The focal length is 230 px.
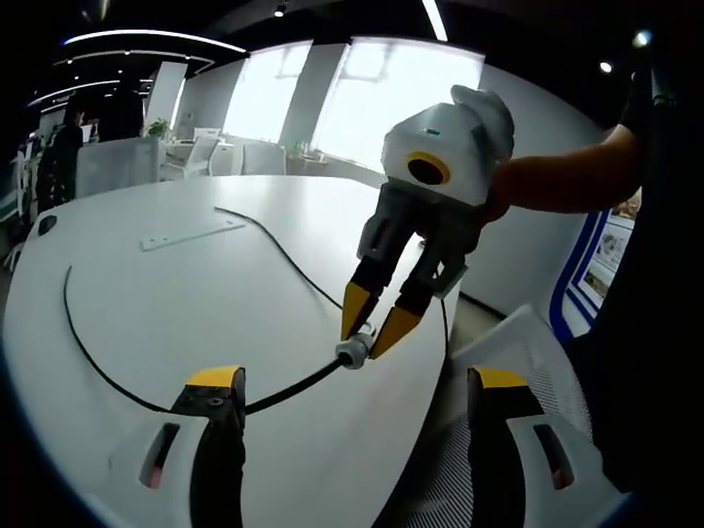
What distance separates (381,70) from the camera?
217.0 cm

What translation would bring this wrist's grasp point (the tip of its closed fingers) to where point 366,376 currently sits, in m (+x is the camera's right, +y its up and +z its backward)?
(0.011, -0.095, -0.182)

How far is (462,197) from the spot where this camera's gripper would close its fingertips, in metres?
0.12

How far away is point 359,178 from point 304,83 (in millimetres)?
2012

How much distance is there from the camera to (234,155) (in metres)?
2.95

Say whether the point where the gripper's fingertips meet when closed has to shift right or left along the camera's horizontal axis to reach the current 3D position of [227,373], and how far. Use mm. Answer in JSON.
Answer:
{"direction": "left", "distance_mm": 62}

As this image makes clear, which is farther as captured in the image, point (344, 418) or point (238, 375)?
point (344, 418)

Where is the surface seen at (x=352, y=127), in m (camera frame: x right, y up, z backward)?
(-0.050, 1.770, -2.582)

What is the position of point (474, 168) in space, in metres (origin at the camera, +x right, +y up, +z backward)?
(0.067, 0.055, -0.112)

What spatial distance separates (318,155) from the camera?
9.323 feet

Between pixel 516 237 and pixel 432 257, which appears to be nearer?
pixel 432 257

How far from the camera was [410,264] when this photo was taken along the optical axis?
0.69m

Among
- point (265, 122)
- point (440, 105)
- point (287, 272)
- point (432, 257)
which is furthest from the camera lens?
point (265, 122)

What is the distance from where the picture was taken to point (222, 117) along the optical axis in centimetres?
381.3

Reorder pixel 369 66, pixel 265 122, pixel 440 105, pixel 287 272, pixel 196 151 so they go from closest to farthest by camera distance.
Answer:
pixel 440 105, pixel 287 272, pixel 196 151, pixel 369 66, pixel 265 122

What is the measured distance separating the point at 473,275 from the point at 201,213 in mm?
2441

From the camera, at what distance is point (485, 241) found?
2.11 metres

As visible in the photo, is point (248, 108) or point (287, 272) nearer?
point (287, 272)

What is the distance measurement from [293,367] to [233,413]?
0.23 m

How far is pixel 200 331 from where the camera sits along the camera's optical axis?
260 mm

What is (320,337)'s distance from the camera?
0.34 metres

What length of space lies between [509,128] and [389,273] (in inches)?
5.50

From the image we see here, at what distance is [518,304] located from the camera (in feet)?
6.64

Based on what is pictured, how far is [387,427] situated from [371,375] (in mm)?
83

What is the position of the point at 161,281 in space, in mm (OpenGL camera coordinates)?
(-339, -26, -298)

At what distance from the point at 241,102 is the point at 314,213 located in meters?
4.80

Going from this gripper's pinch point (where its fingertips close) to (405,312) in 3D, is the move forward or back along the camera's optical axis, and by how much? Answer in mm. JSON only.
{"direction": "forward", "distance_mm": 47}
